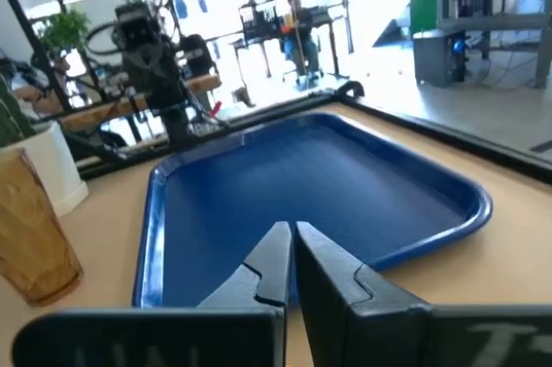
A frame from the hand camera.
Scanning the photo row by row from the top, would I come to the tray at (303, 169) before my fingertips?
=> Yes.
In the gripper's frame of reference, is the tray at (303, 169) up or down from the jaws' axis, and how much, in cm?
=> The gripper should go 10.5 cm down.
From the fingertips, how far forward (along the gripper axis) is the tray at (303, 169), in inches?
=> About 15.7 in, forward only.
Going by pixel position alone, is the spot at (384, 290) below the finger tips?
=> Yes.
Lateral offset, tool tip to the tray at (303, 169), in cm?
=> Approximately 4.4 cm right.
